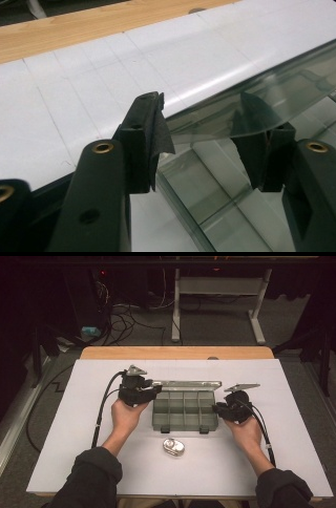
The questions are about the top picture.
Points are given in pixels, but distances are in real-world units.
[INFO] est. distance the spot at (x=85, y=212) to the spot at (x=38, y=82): 236 millimetres.
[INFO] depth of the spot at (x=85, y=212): 56 millimetres.
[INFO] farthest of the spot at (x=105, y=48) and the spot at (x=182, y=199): The spot at (x=105, y=48).
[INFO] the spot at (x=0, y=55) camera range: 271 millimetres.
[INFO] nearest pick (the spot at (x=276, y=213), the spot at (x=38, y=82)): The spot at (x=276, y=213).
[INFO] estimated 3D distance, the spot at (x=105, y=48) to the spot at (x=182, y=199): 206 millimetres.
